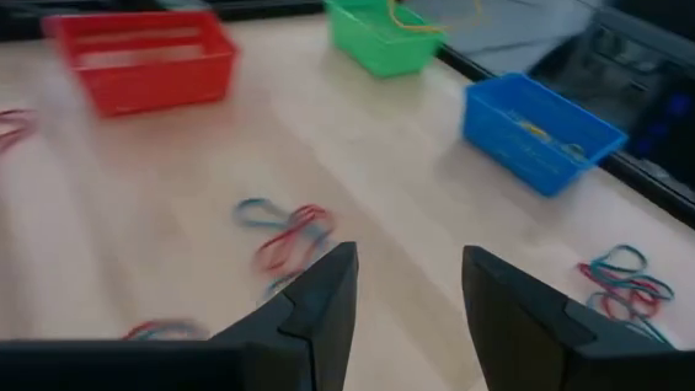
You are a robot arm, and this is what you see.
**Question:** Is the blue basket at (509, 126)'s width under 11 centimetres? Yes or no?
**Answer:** No

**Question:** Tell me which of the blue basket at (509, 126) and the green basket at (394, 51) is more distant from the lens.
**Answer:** The green basket

